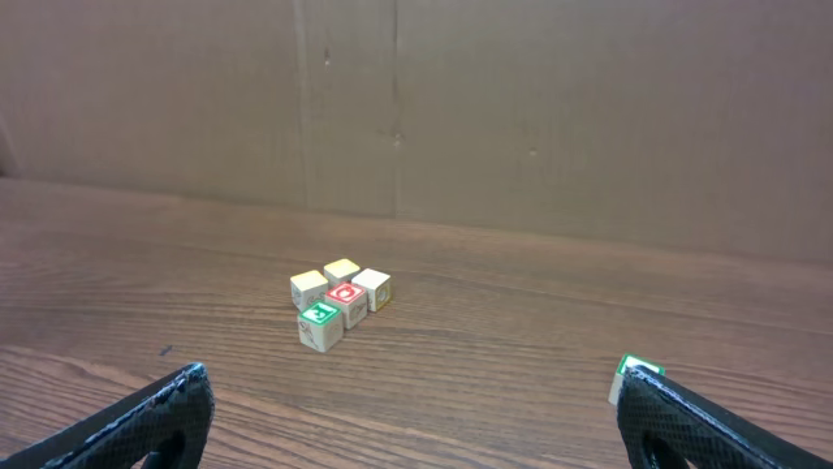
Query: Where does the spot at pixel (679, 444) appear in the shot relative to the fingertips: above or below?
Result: below
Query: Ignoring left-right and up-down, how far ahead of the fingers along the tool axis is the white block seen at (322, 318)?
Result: 237mm
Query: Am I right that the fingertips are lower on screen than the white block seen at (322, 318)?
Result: yes
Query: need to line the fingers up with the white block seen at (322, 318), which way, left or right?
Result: left
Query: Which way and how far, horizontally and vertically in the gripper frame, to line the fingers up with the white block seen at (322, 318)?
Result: left: 82mm, down: 154mm
